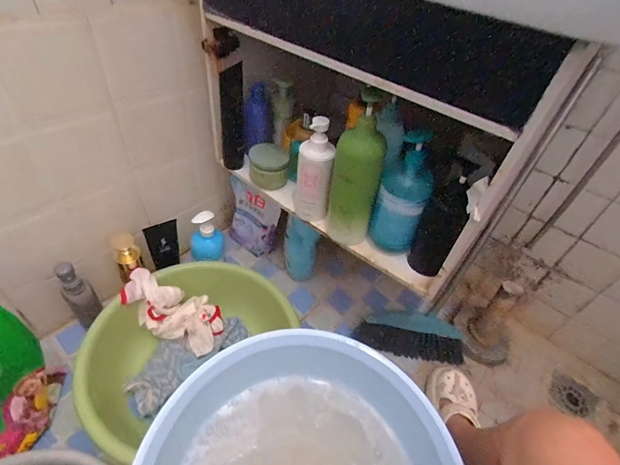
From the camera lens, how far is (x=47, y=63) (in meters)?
0.533

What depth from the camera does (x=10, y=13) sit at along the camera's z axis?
0.476m

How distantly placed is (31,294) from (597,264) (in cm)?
129.5

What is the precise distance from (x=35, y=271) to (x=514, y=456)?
86.6cm

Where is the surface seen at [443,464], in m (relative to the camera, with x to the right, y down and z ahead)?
(0.174, 0.301, 0.437)

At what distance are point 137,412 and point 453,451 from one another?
1.882 ft

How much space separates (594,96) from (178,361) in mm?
979

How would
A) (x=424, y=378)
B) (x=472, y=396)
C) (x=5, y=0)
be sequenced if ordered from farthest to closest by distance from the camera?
1. (x=424, y=378)
2. (x=472, y=396)
3. (x=5, y=0)

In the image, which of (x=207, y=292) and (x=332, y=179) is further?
(x=207, y=292)

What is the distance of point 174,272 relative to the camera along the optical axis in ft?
2.746

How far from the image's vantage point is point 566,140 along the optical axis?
0.682 m

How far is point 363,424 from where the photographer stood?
20.46 inches

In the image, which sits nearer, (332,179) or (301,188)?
(332,179)

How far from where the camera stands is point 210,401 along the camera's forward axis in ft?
1.697

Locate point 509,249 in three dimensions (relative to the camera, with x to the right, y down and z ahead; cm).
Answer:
(55.3, 4.6, 93.3)

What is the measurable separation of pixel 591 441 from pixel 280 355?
1.370 feet

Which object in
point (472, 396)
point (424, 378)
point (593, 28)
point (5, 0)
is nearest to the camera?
point (593, 28)

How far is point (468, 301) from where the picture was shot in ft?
3.540

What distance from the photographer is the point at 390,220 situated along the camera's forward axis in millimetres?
575

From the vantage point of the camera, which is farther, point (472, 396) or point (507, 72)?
point (472, 396)

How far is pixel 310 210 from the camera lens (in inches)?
26.20

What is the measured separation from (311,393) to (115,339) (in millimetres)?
455

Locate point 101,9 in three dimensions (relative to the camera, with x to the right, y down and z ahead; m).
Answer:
(-0.339, -0.361, 0.545)
